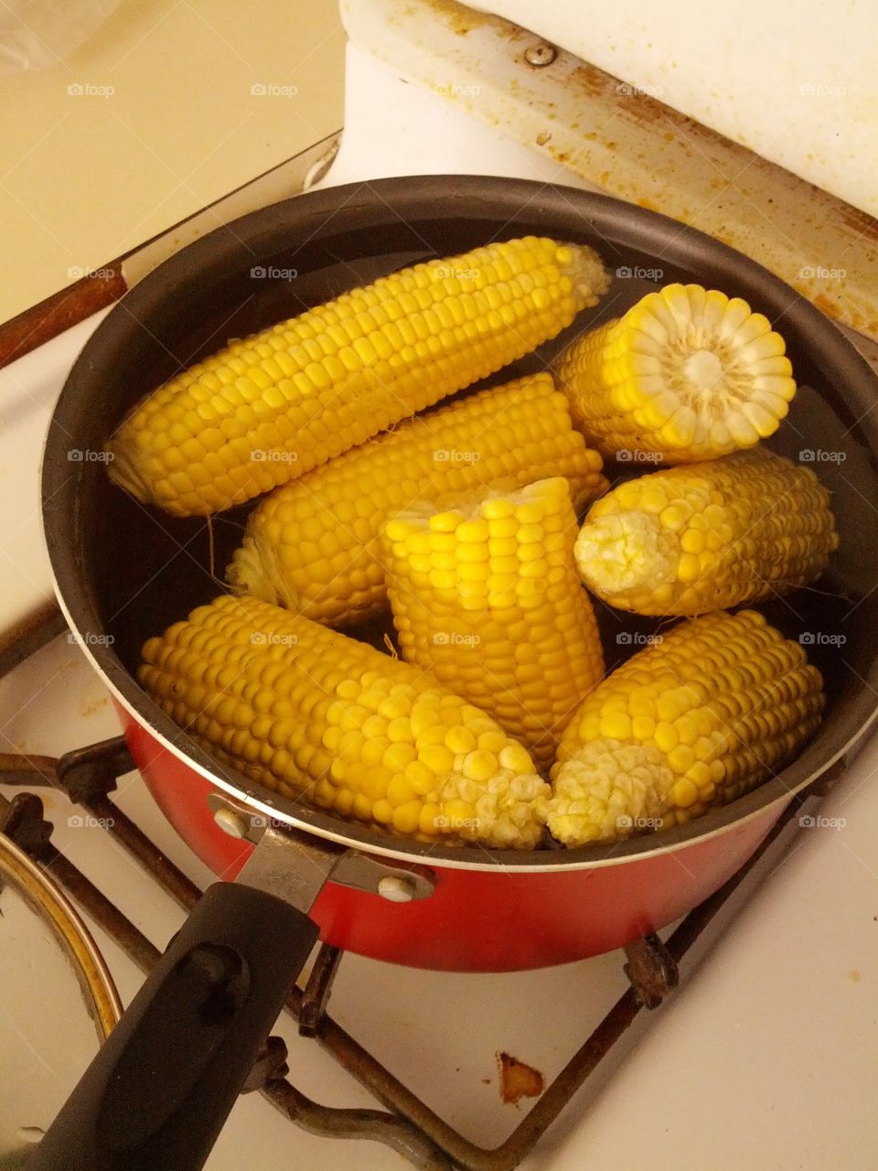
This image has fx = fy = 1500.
What's the camera depth reading for pixel (604, 805)?
About 16.5 inches.
Figure out whether the red pan exterior or the corn on the cob located at (347, 373) is nearer the camera.
The red pan exterior.
camera to pixel (533, 151) distance pls
About 20.5 inches.
distance camera pixel (760, 226)
About 19.6 inches.
Find the depth of pixel (737, 666).
About 18.3 inches.
How distant is the corn on the cob located at (347, 373) from the red pan exterior located at (476, 895)?
About 7.2 inches.
Estimate how far pixel (760, 226) lies from pixel (737, 666) in the physical scene.
About 5.9 inches.
